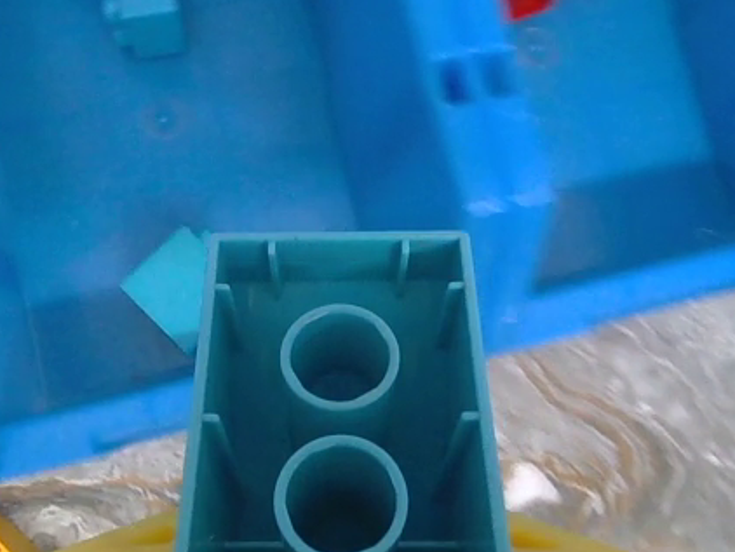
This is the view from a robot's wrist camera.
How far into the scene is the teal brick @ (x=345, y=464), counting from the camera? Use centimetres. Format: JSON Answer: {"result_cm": 8.1}
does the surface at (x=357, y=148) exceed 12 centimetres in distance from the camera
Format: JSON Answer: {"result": true}
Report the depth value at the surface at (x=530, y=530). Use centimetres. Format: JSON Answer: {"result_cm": 8.2}
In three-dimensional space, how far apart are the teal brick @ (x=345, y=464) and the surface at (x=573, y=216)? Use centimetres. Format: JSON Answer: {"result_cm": 21.9}
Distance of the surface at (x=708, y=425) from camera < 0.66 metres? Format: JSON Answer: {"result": true}
